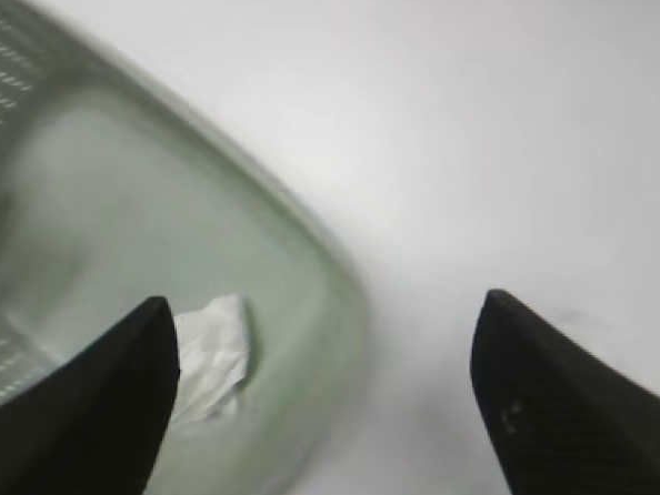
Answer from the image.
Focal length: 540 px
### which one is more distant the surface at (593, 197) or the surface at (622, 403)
surface at (593, 197)

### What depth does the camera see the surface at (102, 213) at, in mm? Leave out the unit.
275

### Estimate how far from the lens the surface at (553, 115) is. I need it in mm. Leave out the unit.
248

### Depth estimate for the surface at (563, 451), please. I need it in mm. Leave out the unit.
83

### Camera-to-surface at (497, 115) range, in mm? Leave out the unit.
250

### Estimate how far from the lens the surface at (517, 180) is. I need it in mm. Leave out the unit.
250

